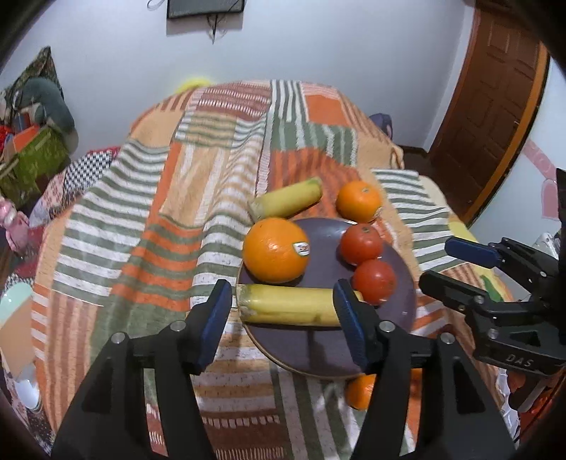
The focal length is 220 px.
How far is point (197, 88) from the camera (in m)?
0.451
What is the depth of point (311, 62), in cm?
102.4
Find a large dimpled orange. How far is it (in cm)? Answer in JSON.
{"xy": [276, 249], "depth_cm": 18.8}
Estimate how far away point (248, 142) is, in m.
0.353
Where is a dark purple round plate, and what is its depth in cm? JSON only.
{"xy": [317, 352], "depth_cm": 17.1}
